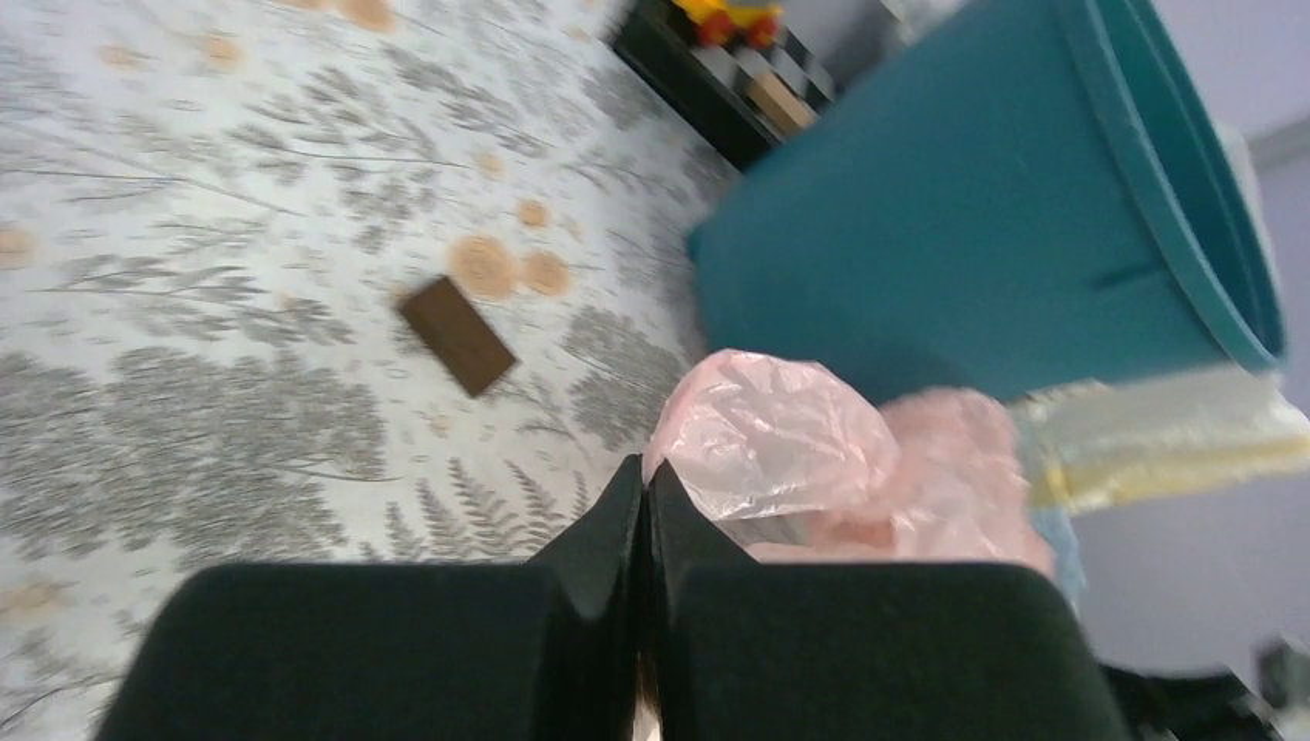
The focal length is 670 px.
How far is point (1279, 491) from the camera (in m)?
0.68
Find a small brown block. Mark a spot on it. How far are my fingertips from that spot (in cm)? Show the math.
Where the fingertips would meet: at (648, 461), depth: about 14.9 cm
Small brown block: at (439, 312), depth: about 33.1 cm
Forward = object depth - fingertip depth = 33.1 - 14.9 = 18.2 cm
Right of the fingertips: about -10.7 cm
Down from the fingertips: about -5.1 cm
Total distance = sqrt(forward^2 + right^2 + down^2) = sqrt(18.2^2 + (-10.7)^2 + (-5.1)^2) = 21.7 cm
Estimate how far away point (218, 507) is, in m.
0.26
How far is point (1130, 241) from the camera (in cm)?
25.4
